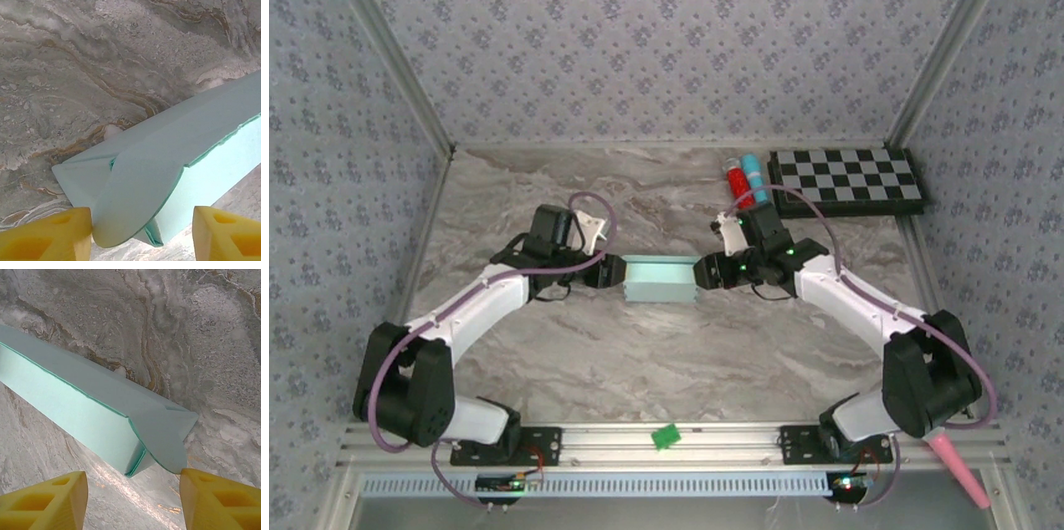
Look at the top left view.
Aligning the TCP with the box @ [189, 155] requires a shift to the right.
To point straight at the box @ [189, 155], the robot's hand shifts in its camera picture up.
Looking down the gripper's axis, the fingertips are behind the box @ [189, 155] by 1.1 cm.
